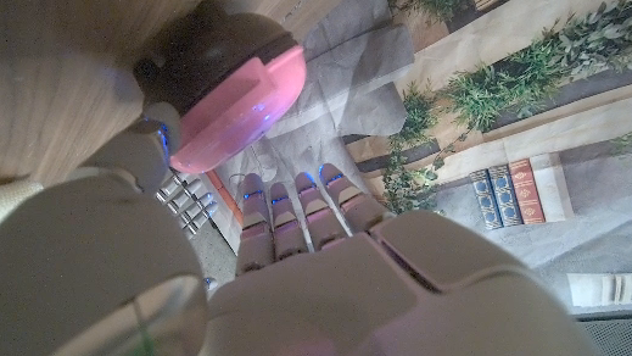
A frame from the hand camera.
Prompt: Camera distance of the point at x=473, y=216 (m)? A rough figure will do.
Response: 0.65 metres.

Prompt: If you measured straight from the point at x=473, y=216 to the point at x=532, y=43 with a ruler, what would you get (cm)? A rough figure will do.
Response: 32 centimetres.

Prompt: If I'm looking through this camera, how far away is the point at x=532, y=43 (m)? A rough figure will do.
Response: 0.48 metres.

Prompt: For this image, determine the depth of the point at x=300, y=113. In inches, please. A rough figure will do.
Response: 26 inches.

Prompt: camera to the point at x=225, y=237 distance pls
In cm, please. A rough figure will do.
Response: 96 centimetres.

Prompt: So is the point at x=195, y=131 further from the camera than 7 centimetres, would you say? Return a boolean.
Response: True

